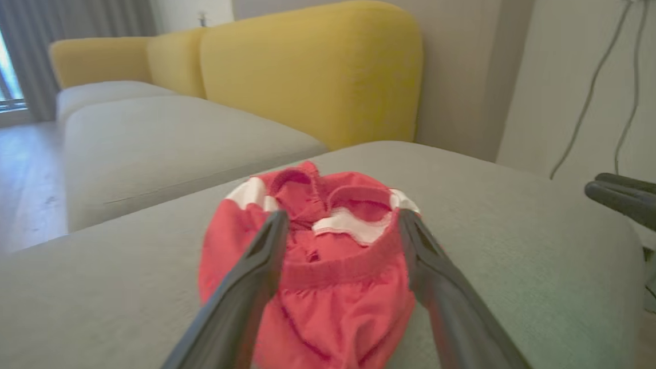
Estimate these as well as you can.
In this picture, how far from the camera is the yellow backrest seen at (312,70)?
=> 78.8 cm.
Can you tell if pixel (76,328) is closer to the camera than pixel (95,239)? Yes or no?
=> Yes.
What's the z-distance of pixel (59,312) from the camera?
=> 20.4 cm.
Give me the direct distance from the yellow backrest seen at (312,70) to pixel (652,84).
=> 88.0 cm.
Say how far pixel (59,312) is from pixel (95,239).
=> 10.8 cm.
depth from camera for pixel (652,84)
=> 63.8 cm.
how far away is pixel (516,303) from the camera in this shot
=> 21.8 cm.
